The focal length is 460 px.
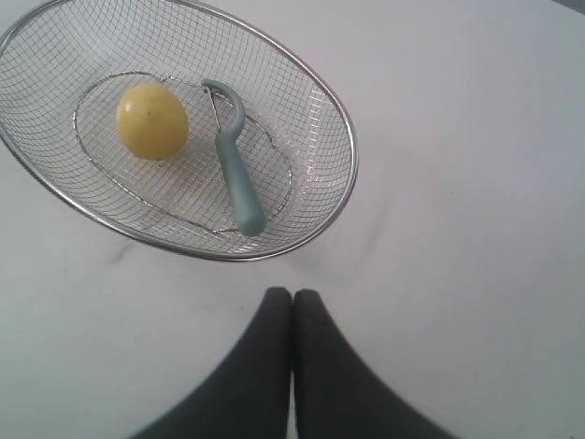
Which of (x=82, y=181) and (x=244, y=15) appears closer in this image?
(x=82, y=181)

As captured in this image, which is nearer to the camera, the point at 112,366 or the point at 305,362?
the point at 305,362

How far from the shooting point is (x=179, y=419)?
0.065 metres

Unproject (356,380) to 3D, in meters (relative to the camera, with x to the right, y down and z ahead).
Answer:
(0.010, 0.026, 0.077)

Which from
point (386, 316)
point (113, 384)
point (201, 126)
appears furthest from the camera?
point (201, 126)

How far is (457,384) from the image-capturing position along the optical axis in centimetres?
37.1

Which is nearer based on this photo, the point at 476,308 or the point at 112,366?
the point at 112,366

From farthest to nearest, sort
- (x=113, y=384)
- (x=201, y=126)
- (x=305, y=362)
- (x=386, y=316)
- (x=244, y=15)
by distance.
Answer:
(x=244, y=15) > (x=201, y=126) > (x=386, y=316) > (x=113, y=384) > (x=305, y=362)

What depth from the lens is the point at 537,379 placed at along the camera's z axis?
37.9cm

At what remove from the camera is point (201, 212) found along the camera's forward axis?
401 millimetres

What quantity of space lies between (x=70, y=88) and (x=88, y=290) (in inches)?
7.61

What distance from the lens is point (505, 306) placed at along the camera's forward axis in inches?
15.77

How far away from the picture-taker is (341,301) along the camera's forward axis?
0.387 m

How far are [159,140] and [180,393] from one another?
196 mm

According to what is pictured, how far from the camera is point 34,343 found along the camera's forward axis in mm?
349

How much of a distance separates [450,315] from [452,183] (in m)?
0.127

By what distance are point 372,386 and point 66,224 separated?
0.370 metres

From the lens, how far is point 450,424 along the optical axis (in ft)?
1.178

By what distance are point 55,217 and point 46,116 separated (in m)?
0.097

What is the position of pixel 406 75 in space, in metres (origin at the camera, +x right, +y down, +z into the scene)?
(0.123, -0.155, 0.491)

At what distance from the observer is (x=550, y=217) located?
440 millimetres

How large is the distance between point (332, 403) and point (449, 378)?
0.339 m

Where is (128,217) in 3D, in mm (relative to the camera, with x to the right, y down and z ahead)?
(-139, -2, 393)
